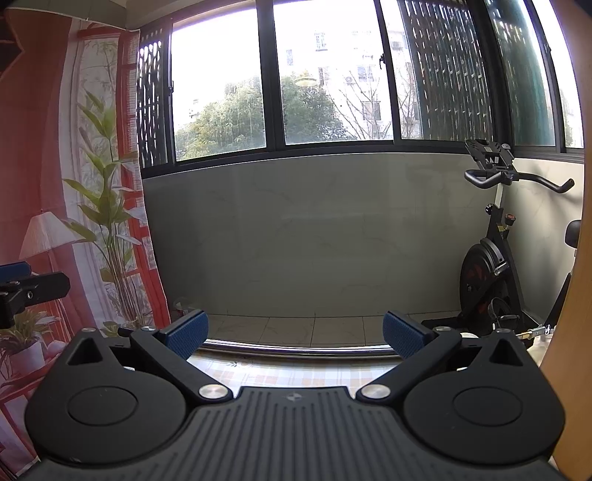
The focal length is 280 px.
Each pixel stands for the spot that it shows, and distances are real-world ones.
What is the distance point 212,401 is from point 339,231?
4.805 feet

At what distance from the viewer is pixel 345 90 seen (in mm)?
1418

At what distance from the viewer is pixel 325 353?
586 millimetres

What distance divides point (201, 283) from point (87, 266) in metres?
0.98

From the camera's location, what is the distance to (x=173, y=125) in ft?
5.32

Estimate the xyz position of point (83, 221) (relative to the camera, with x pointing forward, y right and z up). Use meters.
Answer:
(0.744, -0.725, 0.084)

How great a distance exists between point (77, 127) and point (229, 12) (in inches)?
55.29

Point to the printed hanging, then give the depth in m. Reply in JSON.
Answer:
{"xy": [74, 185], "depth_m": 0.693}

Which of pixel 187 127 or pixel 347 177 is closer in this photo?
pixel 347 177

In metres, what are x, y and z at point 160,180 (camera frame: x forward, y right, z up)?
(1.591, -0.859, 0.419)

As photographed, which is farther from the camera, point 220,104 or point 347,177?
point 220,104

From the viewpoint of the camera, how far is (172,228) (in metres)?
1.66

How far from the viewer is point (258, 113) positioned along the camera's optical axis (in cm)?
153.3

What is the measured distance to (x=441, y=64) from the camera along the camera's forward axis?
1.27m

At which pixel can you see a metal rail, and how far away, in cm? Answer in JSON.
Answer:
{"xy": [296, 350], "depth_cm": 60.0}

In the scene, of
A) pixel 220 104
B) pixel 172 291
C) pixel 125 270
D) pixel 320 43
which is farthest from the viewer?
pixel 172 291

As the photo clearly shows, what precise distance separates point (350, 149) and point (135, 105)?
1115 millimetres

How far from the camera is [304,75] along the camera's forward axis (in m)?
1.43

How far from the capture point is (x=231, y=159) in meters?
1.57
